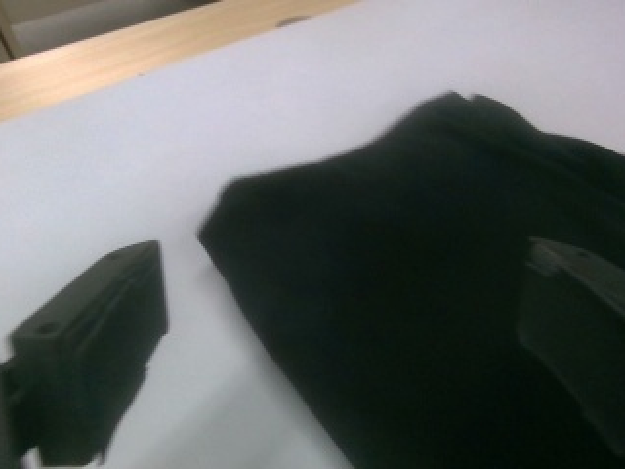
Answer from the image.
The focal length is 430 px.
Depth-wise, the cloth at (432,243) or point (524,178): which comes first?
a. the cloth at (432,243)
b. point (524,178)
a
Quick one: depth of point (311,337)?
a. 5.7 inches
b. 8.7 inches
a
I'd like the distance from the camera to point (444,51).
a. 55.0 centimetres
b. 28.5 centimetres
b
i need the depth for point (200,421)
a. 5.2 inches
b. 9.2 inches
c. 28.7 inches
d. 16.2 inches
a
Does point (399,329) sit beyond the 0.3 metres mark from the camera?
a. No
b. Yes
a
